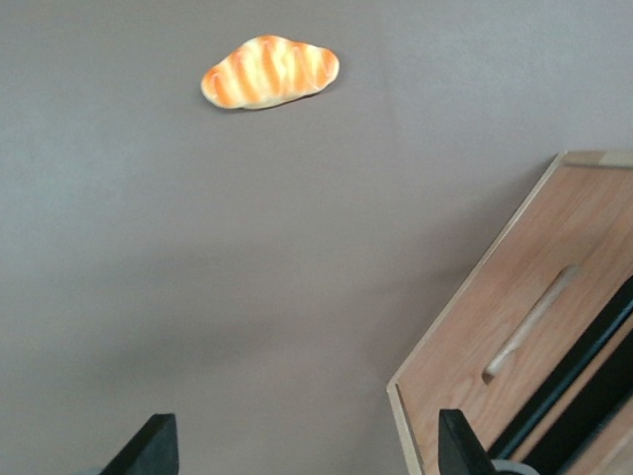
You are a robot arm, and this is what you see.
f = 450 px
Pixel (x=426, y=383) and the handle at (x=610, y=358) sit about 213 mm from each other.
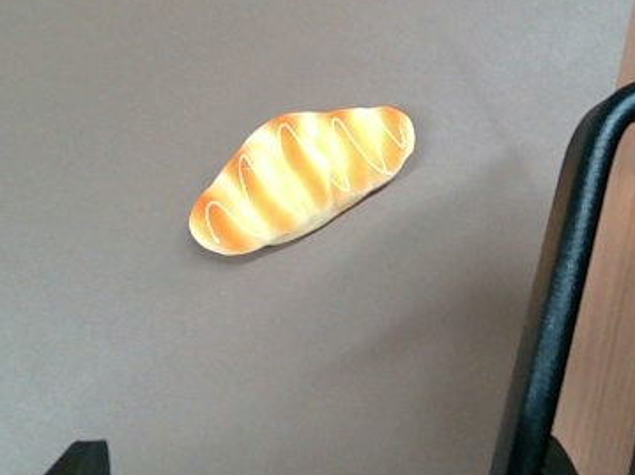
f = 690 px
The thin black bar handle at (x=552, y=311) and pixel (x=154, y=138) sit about 312 mm from each other.
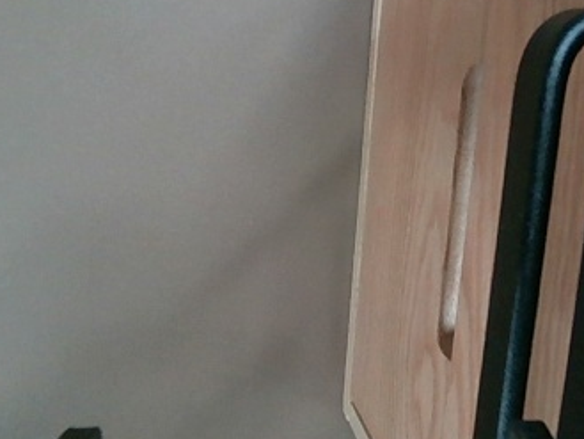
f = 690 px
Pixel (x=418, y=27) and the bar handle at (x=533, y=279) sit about 199 mm from each other.
